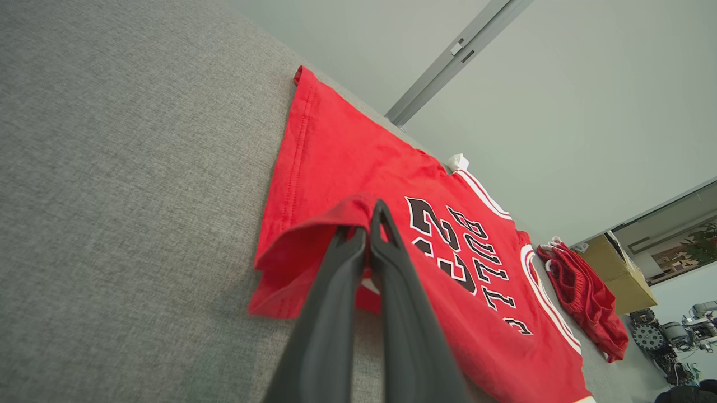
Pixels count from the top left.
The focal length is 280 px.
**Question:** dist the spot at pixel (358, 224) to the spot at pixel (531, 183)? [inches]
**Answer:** 39.0 in

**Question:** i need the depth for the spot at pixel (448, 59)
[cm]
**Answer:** 64.2 cm

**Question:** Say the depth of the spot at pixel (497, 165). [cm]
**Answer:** 85.5 cm

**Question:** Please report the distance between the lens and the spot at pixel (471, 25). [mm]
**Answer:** 593 mm

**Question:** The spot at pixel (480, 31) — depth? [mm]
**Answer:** 601 mm

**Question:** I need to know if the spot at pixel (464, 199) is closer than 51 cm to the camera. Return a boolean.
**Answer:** true

